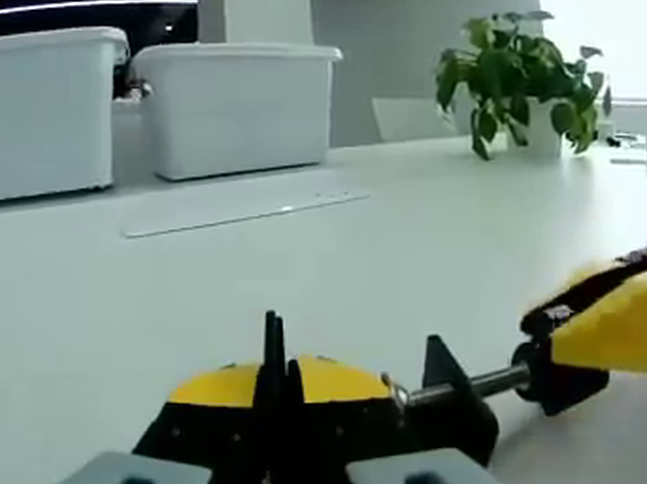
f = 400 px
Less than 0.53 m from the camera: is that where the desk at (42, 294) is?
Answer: yes
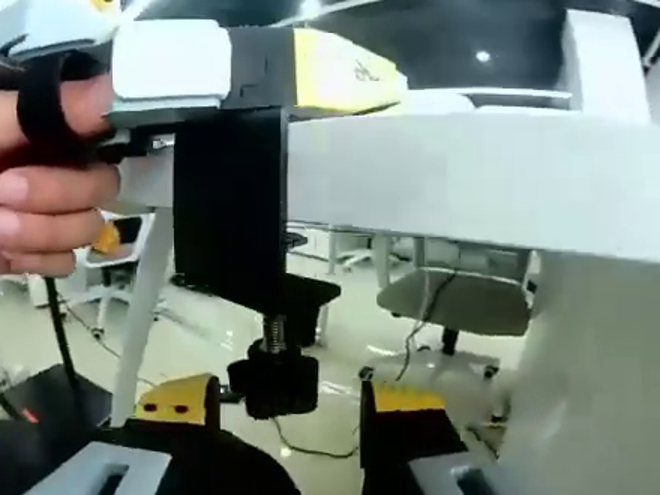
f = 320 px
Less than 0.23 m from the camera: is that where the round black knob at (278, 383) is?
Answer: yes
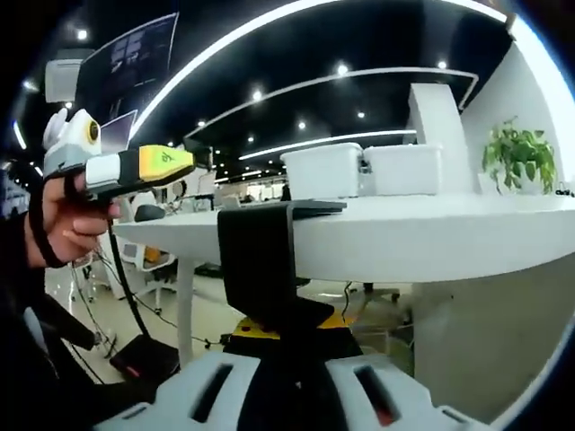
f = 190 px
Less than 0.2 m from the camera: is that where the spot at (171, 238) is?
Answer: yes
